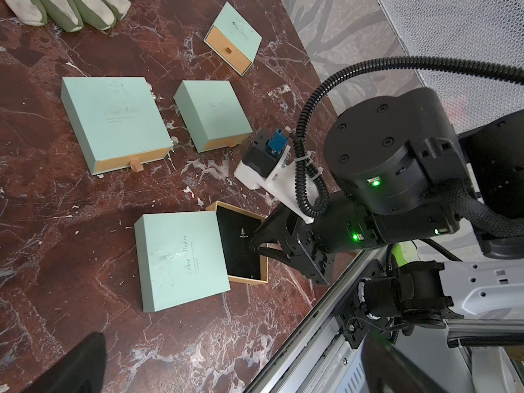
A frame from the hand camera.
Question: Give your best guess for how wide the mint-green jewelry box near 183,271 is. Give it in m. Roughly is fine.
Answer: About 0.09 metres.

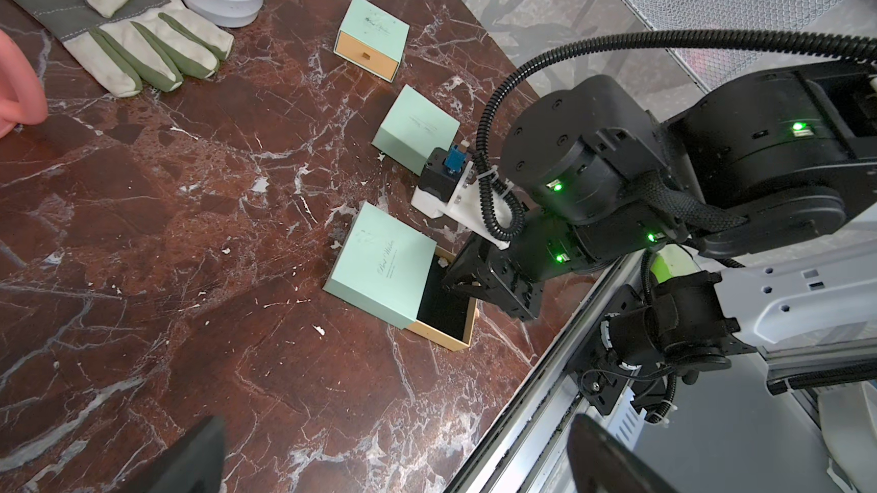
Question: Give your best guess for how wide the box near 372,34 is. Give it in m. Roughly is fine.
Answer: About 0.09 metres.

